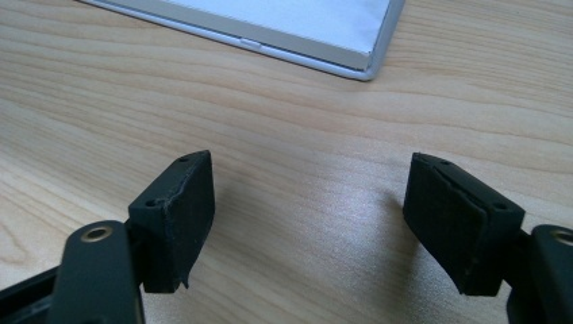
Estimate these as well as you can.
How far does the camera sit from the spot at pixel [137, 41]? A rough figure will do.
15 cm.

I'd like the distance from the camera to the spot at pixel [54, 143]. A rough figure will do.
12 cm.

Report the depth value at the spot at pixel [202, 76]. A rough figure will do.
14 cm.

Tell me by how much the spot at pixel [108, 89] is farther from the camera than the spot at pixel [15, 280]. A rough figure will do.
4 cm.

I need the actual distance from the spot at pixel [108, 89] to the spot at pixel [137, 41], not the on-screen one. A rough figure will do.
3 cm.

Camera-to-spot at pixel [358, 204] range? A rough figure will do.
11 cm.

